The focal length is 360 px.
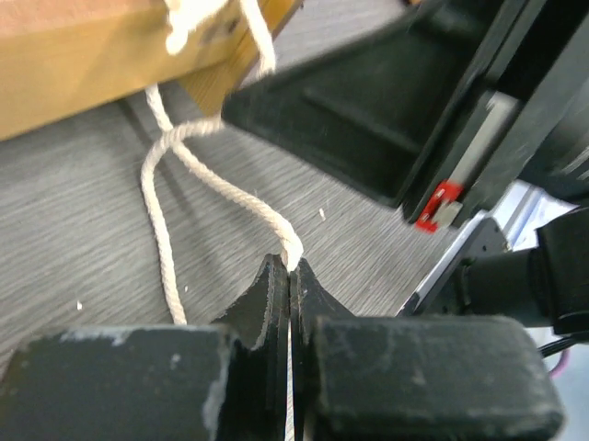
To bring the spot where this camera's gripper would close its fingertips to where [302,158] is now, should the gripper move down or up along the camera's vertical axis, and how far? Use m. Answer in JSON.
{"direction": "up", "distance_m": 0.044}

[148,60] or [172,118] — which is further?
[172,118]

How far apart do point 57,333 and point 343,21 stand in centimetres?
38.0

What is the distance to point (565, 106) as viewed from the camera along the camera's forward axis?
0.322 feet

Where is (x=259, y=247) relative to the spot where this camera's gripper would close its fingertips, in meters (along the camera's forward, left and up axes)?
(0.074, 0.019, 0.003)

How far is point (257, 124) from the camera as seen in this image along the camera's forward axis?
14.4 cm

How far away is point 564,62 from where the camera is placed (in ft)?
0.307

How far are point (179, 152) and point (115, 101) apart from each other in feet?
0.166

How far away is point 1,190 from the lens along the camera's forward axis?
15.8 centimetres

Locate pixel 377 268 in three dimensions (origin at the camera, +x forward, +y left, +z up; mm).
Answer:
(277, -63, -35)

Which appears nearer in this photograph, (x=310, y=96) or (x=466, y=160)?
(x=466, y=160)

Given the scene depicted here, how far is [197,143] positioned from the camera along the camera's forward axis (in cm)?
21.9

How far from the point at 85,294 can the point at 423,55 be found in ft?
0.560

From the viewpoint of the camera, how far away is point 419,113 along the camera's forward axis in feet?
0.411

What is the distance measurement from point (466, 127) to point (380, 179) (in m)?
0.037

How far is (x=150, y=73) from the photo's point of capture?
15.3cm

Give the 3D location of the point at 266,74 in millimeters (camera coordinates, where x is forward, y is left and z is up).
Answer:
(137, 11, 56)

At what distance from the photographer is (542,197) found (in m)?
0.487

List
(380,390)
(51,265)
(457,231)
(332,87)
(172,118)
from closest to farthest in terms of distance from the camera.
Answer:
(380,390) → (332,87) → (51,265) → (172,118) → (457,231)

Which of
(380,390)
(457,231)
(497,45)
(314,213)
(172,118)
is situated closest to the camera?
(380,390)

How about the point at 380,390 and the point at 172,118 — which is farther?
the point at 172,118

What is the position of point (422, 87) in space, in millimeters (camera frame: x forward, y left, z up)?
(122, -43, 46)

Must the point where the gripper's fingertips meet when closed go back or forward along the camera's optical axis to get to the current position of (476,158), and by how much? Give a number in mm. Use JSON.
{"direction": "back", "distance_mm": 37}

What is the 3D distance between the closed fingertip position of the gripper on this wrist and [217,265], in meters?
0.069

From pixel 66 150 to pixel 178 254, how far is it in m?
0.075

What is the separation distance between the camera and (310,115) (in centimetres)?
13.7

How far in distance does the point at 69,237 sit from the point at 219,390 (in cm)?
16.6
